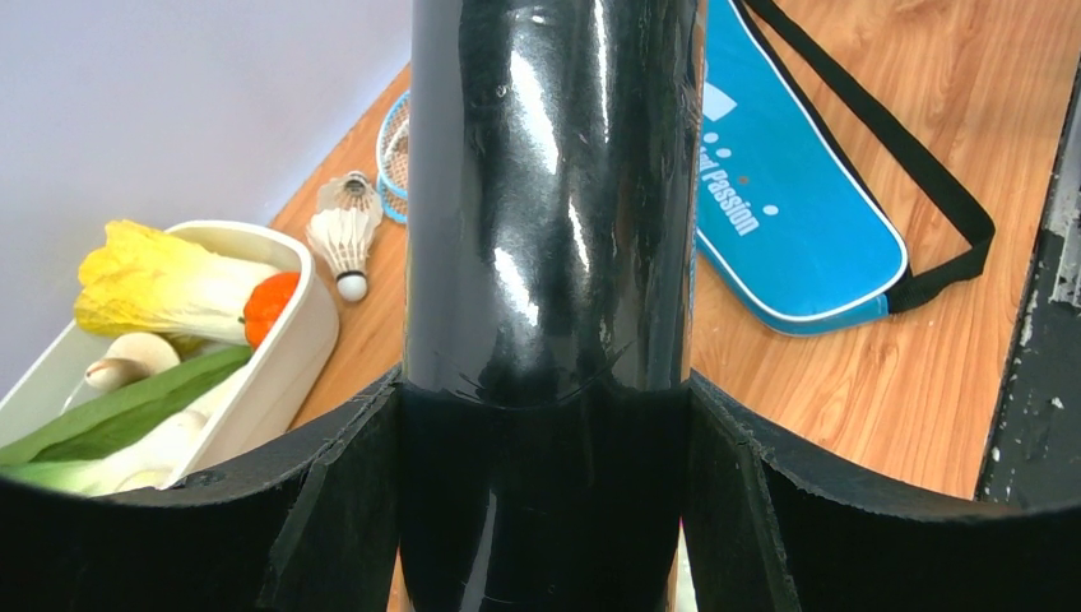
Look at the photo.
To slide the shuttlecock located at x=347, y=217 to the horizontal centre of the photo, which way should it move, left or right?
right
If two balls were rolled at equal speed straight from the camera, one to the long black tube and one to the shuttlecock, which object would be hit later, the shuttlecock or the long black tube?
the shuttlecock
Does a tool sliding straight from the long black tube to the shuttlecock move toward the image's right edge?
no
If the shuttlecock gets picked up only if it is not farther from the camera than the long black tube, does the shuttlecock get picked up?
no
